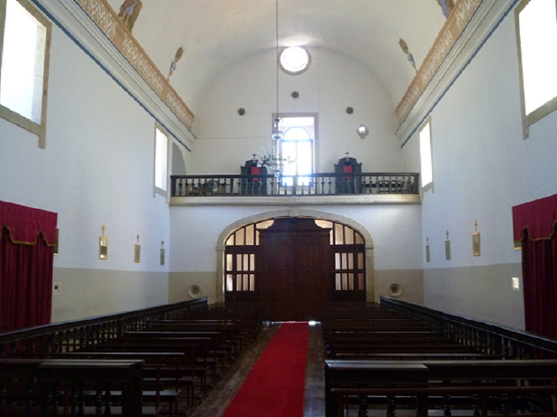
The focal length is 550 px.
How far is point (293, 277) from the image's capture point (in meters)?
18.7

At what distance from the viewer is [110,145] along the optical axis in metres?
12.8

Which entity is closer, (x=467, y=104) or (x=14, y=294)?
(x=14, y=294)

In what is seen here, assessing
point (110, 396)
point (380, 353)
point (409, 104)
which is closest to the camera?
point (110, 396)

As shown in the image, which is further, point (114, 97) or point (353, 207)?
point (353, 207)

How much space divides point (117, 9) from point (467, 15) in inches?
302

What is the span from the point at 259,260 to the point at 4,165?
11.1 metres

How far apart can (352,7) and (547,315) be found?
12.1 metres

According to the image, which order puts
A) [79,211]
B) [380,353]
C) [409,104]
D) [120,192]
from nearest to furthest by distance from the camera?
[380,353], [79,211], [120,192], [409,104]

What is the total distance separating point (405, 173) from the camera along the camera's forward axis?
17.9m

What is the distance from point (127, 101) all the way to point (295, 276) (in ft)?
27.0

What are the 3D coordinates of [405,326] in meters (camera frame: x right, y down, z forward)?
(2.04, 1.90, 8.81)

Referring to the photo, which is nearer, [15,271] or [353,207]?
[15,271]

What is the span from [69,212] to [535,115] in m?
8.56

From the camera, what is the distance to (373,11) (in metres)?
16.7

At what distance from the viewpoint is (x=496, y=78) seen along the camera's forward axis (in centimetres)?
1060

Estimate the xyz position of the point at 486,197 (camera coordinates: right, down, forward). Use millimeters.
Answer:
(4310, -226, 11401)

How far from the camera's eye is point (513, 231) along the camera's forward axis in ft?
31.5

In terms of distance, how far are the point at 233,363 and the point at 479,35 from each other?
8.27m

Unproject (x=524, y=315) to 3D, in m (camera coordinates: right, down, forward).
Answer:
(4.09, 1.79, 9.12)

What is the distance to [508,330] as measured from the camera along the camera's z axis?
252 inches

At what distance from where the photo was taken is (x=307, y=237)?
18813mm

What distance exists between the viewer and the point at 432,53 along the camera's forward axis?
1444 cm
